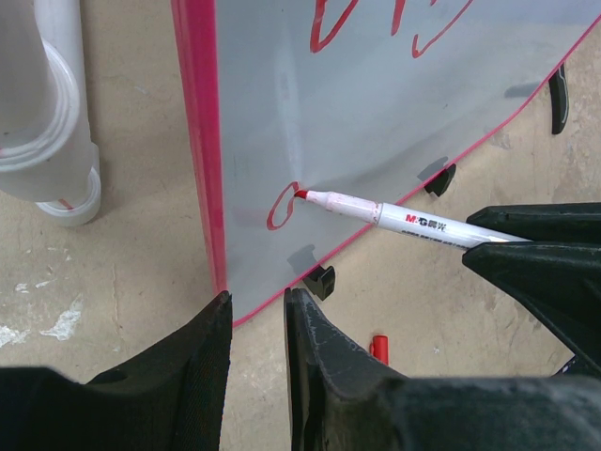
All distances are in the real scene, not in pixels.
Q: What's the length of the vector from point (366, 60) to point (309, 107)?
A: 2 centimetres
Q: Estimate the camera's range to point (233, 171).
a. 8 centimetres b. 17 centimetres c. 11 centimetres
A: c. 11 centimetres
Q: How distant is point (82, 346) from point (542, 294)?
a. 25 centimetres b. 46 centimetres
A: a. 25 centimetres
